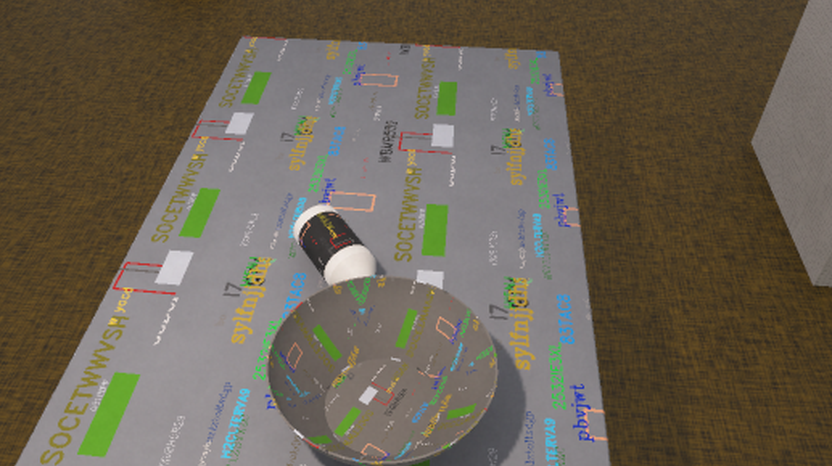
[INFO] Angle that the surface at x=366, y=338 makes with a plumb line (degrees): 40
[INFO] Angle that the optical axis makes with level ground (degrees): 43
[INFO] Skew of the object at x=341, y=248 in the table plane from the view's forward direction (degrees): 34
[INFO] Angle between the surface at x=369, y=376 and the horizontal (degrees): 0
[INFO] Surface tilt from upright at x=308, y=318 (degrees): 26
